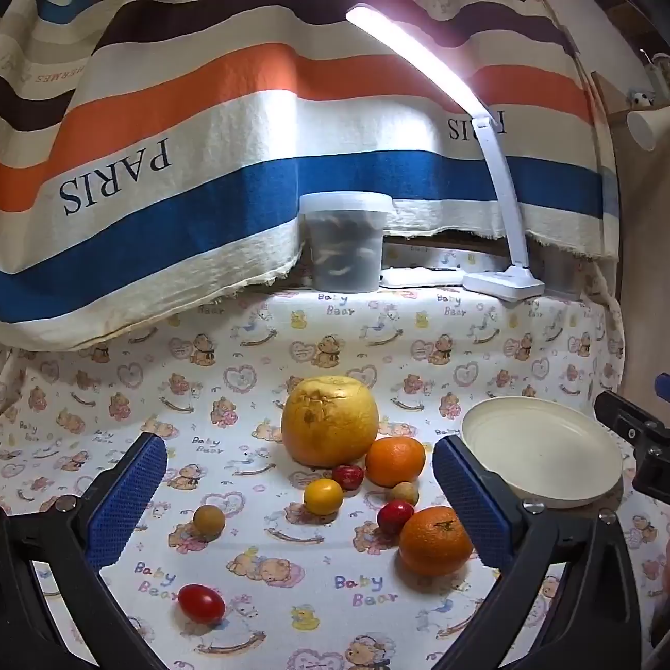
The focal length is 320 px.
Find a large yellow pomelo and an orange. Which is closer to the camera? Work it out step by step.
Large yellow pomelo: at (331, 415), depth ≈ 24.5 cm
Orange: at (434, 545), depth ≈ 14.4 cm
Comparison: 14.4 < 24.5
Closer: orange
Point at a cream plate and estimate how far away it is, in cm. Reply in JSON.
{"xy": [552, 454], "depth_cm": 23.5}
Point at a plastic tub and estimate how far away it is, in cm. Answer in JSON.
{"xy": [346, 222], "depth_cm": 30.3}
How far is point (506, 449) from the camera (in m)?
0.261
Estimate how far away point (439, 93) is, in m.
0.291
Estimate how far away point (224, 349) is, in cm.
32.9
